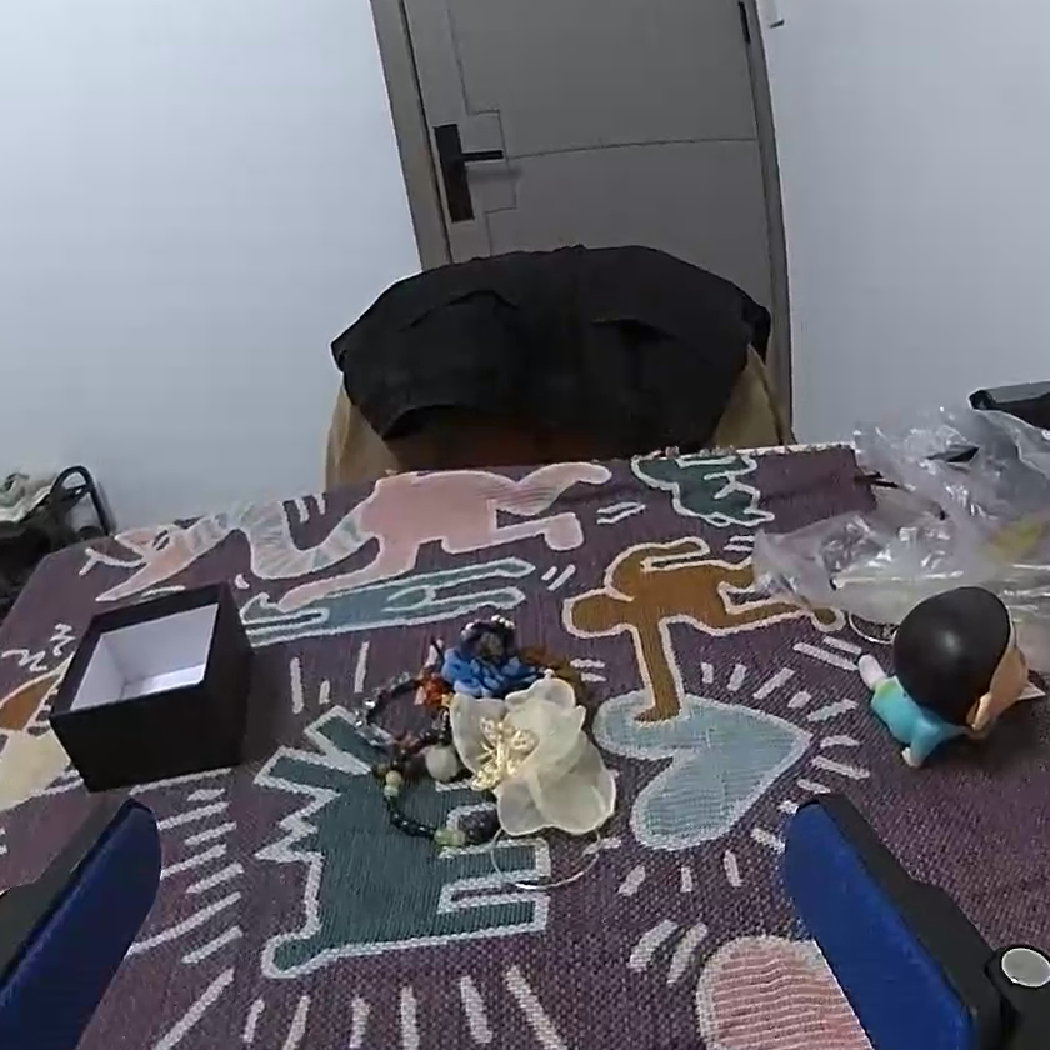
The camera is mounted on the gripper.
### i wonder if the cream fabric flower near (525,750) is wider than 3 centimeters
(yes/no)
yes

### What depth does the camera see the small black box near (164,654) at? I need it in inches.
19.9 inches

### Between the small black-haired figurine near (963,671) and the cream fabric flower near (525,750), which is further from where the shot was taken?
the cream fabric flower

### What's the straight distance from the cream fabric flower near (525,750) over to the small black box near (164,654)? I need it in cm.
27.8 centimeters

